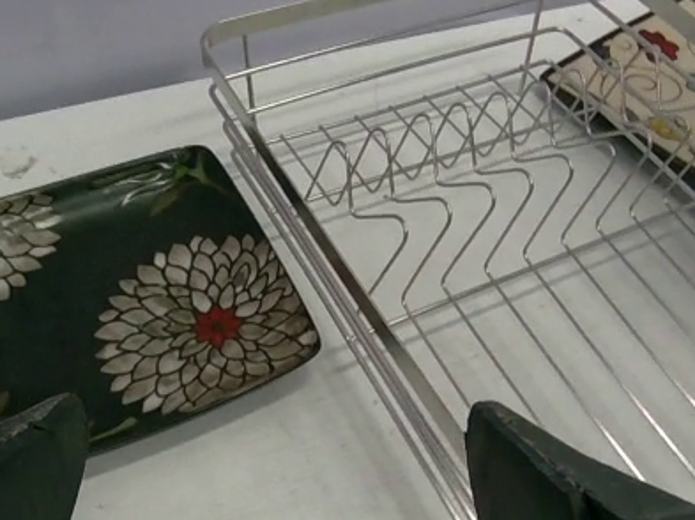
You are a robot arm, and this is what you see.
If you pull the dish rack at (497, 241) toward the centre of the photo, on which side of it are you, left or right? Left.
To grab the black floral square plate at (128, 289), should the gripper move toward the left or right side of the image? Left.
